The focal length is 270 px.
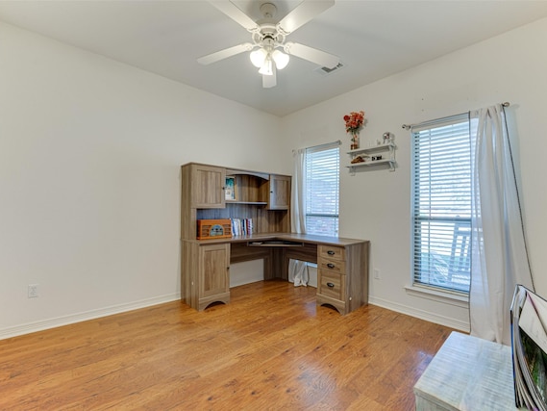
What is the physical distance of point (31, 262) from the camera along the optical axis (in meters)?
2.62

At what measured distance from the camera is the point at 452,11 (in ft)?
7.11

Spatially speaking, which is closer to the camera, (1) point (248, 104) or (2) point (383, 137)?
(2) point (383, 137)

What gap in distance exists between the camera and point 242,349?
7.45ft

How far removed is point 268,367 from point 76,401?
1220 mm

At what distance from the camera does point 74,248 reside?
2831mm

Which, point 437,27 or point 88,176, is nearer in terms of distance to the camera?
point 437,27

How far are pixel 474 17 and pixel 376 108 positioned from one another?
1256 millimetres

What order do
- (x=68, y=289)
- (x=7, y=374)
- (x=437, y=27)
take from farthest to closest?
(x=68, y=289)
(x=437, y=27)
(x=7, y=374)

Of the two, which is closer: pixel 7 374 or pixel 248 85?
pixel 7 374

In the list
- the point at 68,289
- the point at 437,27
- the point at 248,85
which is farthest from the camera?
the point at 248,85

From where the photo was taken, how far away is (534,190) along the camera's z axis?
223 cm

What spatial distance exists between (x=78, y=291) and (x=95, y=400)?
4.96ft

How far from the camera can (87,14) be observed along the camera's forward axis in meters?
2.38

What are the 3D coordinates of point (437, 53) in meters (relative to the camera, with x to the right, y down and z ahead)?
(1.74, -1.60, 2.76)

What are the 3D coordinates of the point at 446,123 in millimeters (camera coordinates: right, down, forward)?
(1835, -865, 2770)

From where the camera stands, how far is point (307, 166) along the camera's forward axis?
4323mm

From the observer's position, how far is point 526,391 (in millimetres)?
856

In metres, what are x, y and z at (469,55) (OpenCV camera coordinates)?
(1.97, -1.51, 2.62)

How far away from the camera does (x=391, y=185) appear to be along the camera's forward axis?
10.4ft

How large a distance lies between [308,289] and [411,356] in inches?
75.5

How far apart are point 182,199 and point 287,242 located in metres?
1.59

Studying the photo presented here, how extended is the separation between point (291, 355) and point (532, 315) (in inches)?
66.4
